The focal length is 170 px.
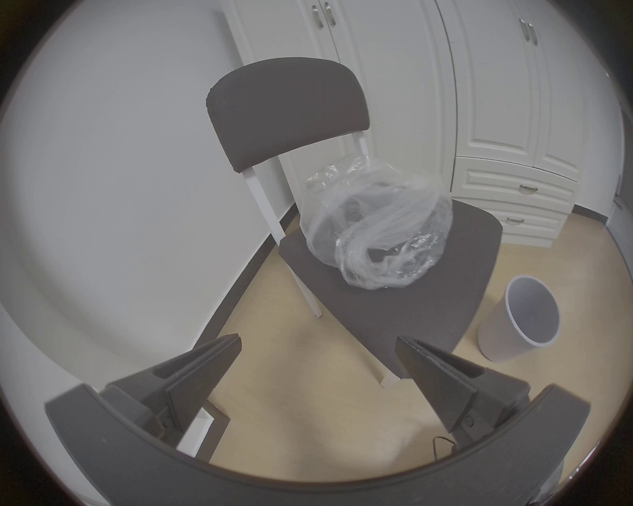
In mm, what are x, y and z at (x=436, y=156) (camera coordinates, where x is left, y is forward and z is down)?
(-483, 535, -391)

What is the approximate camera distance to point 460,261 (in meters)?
0.216

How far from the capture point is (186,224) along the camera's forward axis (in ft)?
1.977

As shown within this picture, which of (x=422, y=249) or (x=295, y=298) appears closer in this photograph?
(x=422, y=249)

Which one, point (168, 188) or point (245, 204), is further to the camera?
point (245, 204)

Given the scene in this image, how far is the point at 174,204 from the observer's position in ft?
1.793

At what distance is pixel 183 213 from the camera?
586 millimetres

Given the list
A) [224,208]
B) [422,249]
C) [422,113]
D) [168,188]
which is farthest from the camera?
[224,208]

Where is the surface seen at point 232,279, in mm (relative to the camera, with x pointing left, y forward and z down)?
(440, 846, 136)

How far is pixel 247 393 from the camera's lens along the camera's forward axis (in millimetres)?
516

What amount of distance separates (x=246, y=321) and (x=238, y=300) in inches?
6.09

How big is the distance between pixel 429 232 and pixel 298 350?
2.002ft

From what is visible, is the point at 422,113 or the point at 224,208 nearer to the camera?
the point at 422,113

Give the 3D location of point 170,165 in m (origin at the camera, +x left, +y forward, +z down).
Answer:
(0.573, 0.499, -0.351)

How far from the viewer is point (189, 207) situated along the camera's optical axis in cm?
60.7

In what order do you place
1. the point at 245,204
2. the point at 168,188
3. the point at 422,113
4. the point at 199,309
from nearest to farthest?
the point at 422,113, the point at 168,188, the point at 199,309, the point at 245,204

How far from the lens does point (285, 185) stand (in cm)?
121.0

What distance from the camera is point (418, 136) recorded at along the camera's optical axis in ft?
1.689

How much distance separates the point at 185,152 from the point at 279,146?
57.7 cm

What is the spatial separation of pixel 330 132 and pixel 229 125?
0.227 metres

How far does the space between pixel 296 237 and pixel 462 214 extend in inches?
14.38

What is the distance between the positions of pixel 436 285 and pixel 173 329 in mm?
879

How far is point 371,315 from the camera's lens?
0.664ft
